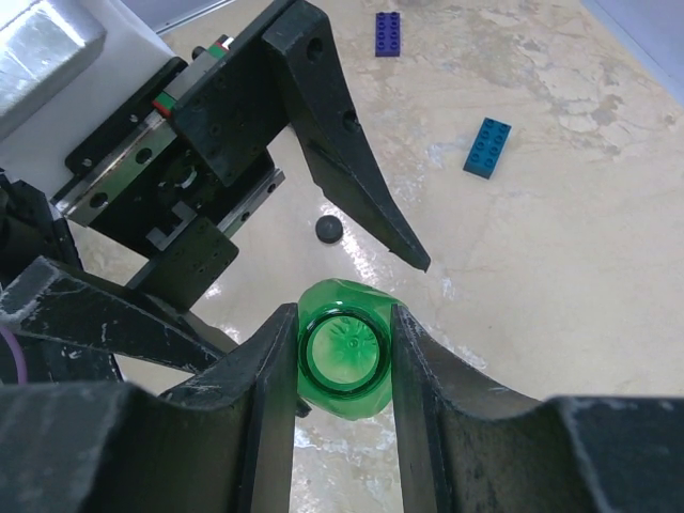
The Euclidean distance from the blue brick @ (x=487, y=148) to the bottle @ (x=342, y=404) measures 397 mm.
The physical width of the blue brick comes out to 32 mm.
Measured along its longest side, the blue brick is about 68 mm.
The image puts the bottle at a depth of 147 mm.
